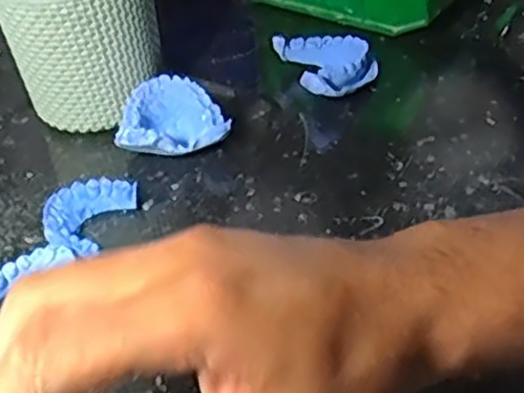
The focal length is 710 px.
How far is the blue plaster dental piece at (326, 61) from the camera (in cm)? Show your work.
Edges: (282, 61), (377, 61)
Actual size ≈ 6.5 cm
Apparent size = 377 − 282 = 95 px
Distance = focal length × actual size ÷ apparent size = 710 × 6.5 ÷ 95 = 48.6 cm
